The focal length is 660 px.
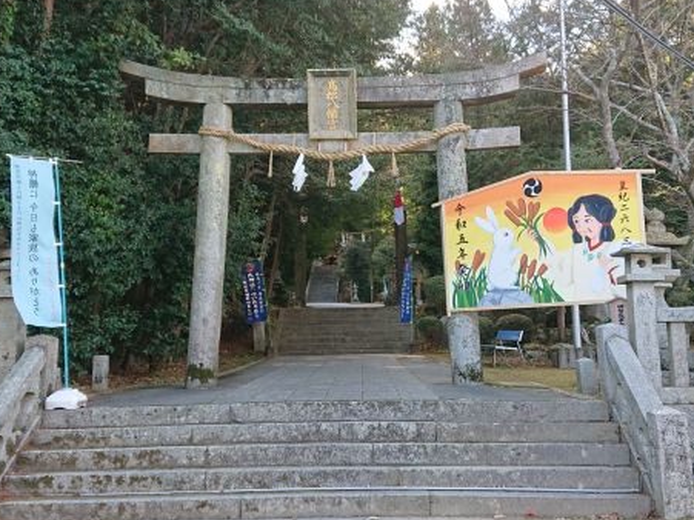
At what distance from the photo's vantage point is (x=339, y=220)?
80.8 ft

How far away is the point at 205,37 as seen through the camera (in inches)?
501

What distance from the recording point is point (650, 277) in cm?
717

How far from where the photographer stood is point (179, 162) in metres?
12.0

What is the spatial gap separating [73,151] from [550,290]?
719cm

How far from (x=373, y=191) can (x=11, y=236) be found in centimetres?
1486

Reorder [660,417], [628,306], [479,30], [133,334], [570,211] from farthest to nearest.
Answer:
[479,30] > [133,334] > [570,211] > [628,306] > [660,417]

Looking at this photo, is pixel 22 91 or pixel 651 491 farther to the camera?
pixel 22 91

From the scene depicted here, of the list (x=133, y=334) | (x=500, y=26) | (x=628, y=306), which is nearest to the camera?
(x=628, y=306)

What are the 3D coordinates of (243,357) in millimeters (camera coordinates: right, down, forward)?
(-2916, 2760, 18814)

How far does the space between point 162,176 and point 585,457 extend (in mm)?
8506

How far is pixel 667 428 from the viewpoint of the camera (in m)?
5.91

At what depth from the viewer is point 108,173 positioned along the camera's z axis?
9.97 meters

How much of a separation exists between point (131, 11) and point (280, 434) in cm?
756

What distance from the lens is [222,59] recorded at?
12.7 m

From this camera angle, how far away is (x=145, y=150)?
37.0 ft

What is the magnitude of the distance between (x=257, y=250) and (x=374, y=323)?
6.46m

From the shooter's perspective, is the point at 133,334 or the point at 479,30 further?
the point at 479,30

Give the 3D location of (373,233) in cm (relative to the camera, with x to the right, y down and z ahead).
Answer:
(154, -160, 3930)

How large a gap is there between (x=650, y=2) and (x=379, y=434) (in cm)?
728

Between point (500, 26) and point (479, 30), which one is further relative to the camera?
point (479, 30)

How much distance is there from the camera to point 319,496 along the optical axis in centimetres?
618

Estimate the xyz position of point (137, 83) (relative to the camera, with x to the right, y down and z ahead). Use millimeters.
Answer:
(-3517, -2960, 11145)
